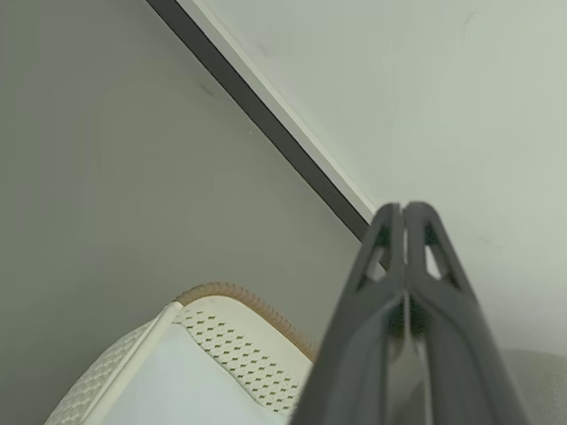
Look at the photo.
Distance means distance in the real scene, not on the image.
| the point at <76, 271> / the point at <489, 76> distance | 55 centimetres. |
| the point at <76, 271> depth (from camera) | 55 centimetres. |
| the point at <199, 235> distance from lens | 67 centimetres. |
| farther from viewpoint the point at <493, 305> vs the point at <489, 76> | The point at <493, 305>. |
